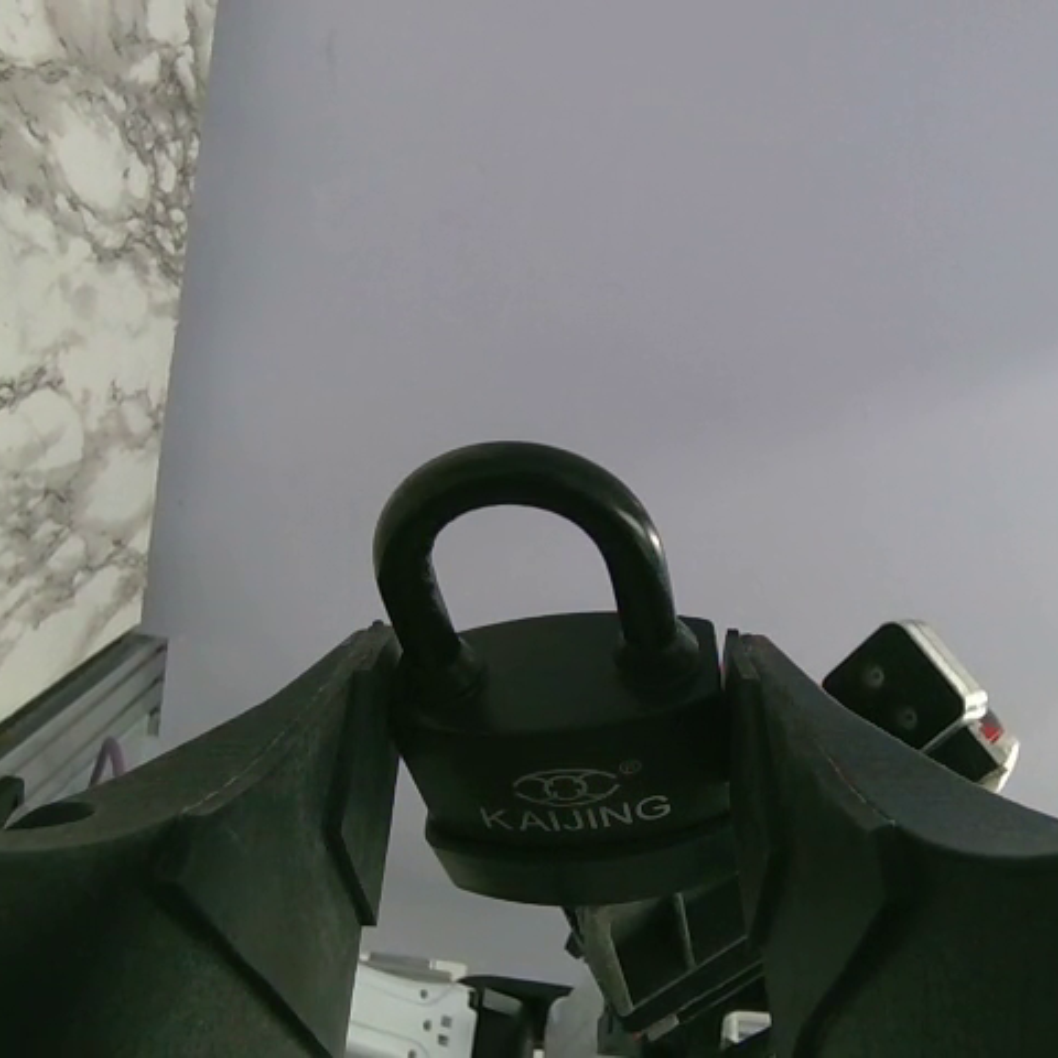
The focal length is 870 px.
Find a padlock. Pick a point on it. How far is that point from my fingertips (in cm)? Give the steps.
Where the fingertips would meet: pixel (565, 649), depth ≈ 14.9 cm
Padlock: pixel (560, 737), depth ≈ 12.4 cm
Forward = object depth - fingertip depth = 12.4 - 14.9 = -2.5 cm
Right of the fingertips ≈ 0.0 cm
Down from the fingertips ≈ 0.9 cm
Total distance = sqrt(forward^2 + right^2 + down^2) = sqrt((-2.5)^2 + 0.0^2 + 0.9^2) = 2.7 cm
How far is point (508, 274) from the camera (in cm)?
68.2
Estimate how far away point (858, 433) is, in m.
0.717
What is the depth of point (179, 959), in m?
0.067
